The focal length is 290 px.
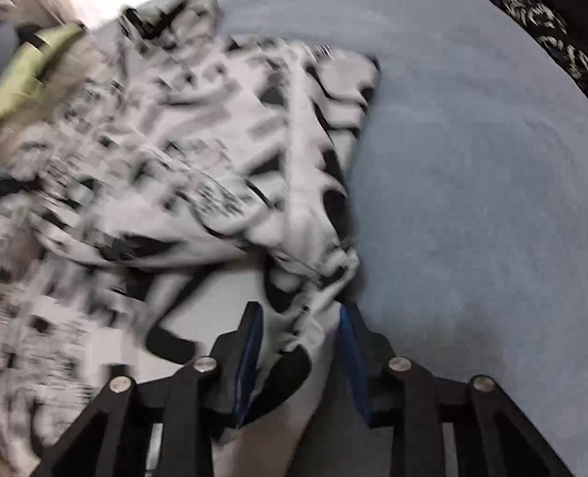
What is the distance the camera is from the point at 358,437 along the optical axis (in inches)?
4.35

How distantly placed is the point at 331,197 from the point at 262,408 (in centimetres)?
11.1

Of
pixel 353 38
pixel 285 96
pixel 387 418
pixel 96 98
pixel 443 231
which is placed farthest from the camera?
pixel 96 98

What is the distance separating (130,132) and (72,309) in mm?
204

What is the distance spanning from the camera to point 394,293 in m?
0.140

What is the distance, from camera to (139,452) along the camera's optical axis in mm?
54

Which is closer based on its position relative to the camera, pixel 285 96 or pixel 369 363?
pixel 369 363

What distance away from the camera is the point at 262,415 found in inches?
4.63

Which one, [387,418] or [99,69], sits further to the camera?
[99,69]

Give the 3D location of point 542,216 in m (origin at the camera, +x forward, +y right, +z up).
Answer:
(0.139, 0.163, 0.014)

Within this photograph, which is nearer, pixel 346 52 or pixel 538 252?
pixel 538 252

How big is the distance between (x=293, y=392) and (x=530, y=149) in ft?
0.772

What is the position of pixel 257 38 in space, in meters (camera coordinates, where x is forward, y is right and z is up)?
(0.304, -0.047, 0.254)

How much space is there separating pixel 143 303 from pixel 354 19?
1.306 ft

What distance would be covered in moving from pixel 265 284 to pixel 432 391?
9.7cm

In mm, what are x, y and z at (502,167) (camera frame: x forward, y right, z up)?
(160, 145, 49)

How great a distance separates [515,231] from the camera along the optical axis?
13.9cm

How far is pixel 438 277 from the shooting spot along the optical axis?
0.452ft

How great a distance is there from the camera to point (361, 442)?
0.109m

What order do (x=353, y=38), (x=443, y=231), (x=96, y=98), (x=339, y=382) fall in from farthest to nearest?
(x=96, y=98) → (x=353, y=38) → (x=443, y=231) → (x=339, y=382)

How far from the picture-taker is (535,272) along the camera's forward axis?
0.410 feet

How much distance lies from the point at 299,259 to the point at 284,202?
0.101 feet

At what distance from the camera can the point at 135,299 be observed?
15.3cm
